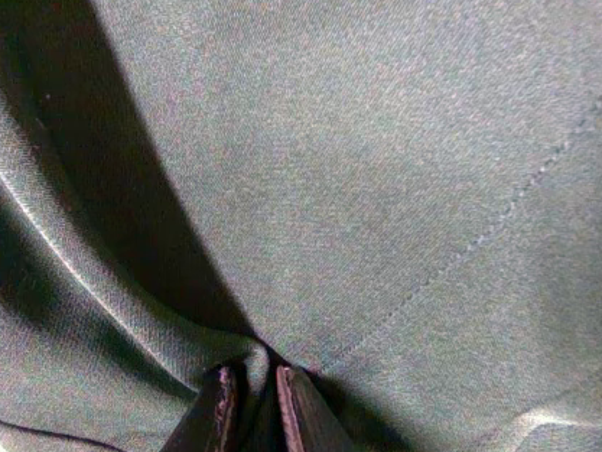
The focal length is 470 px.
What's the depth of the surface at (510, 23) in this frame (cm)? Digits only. 7
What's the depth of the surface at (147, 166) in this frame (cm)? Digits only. 8
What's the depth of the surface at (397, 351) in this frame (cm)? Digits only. 9
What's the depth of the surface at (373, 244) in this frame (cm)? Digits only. 8
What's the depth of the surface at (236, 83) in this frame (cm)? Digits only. 7
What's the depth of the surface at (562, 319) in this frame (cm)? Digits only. 8
